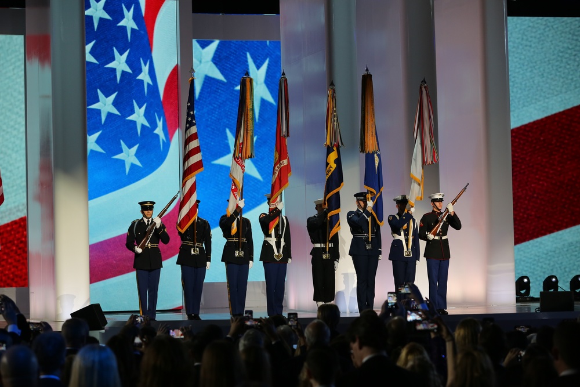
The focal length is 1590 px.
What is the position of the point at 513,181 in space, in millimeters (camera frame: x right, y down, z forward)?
(3753, -204, 26766)

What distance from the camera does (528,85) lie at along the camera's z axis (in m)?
26.8

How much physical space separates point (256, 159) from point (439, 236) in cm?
798

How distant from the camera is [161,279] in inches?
969

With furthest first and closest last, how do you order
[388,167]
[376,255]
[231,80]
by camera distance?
[231,80] > [388,167] > [376,255]

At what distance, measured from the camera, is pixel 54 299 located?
20.2m

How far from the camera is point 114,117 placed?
24234 mm

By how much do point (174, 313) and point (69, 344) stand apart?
15159 mm

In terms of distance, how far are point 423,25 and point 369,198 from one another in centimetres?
416

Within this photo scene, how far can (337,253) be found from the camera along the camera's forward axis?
746 inches

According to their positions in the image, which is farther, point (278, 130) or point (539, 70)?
point (539, 70)

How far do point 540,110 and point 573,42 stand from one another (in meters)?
1.32

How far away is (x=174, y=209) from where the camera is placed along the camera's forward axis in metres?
25.0

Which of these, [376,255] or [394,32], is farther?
[394,32]

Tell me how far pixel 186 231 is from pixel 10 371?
1264cm

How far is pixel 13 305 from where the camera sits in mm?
9539

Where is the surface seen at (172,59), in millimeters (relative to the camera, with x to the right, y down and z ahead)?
(-1877, -2141, 25484)

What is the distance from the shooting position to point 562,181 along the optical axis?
2678cm

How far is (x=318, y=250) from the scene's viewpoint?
19000 mm

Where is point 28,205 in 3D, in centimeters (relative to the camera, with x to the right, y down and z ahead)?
(-396, 18, 2412)

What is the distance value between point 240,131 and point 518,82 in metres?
9.25

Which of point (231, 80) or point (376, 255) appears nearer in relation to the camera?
point (376, 255)

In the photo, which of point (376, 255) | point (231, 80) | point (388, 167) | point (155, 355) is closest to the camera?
point (155, 355)
